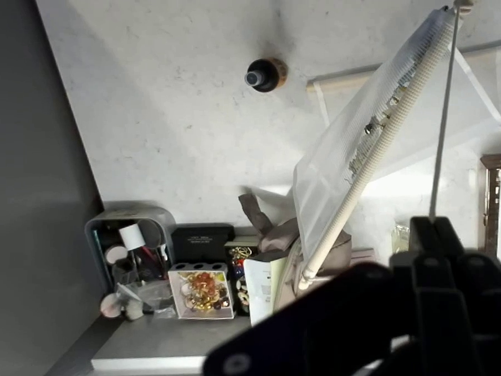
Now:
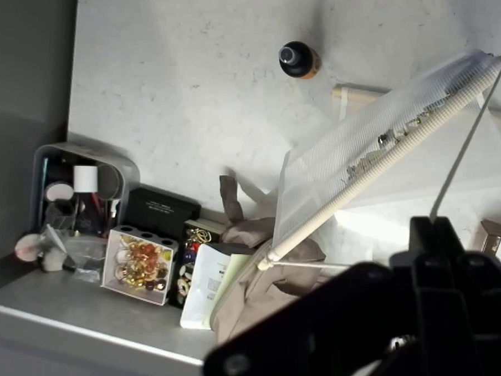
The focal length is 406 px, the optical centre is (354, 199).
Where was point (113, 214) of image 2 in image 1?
[165, 258]
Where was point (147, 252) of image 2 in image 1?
[204, 279]
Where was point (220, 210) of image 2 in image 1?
[249, 225]
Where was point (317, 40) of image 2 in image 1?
[277, 48]
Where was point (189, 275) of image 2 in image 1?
[245, 287]
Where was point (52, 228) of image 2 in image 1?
[123, 284]
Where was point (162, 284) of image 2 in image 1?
[226, 301]
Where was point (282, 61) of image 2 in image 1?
[251, 85]
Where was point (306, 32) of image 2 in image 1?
[265, 44]
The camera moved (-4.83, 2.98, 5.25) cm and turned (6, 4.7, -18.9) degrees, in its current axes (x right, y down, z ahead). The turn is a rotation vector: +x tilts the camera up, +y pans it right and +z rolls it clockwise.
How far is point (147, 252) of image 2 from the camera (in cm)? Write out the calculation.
Same point in image 1: (204, 279)
Lens distortion: small
Without the rotation = (204, 279) rotated by (-6, -4.7, 18.9) degrees = (136, 265)
Shift in y = 265 - 252 = 13 px
Pixels from centre = 265 - 199 = 66 px
Depth = (focal length * move down - pixels from centre * move ahead) / shift = (406 * 2.98 - 66 * 5.25) / 13 = (1209.88 - 346.5) / 13 = 863.38 / 13 = 66.4 cm
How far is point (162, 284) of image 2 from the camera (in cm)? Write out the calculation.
Same point in image 1: (226, 301)
Lens distortion: small
Without the rotation = (226, 301) rotated by (-6, -4.7, 18.9) degrees = (149, 295)
Shift in x = 149 - 162 = -13 px
Pixels from centre = 149 - 354 = -205 px
Depth = (focal length * move right - pixels from centre * move ahead) / shift = (406 * (-4.83) - (-205) * 5.25) / (-13) = (-1960.98 - (-1076.25)) / (-13) = -884.73 / (-13) = 68.1 cm
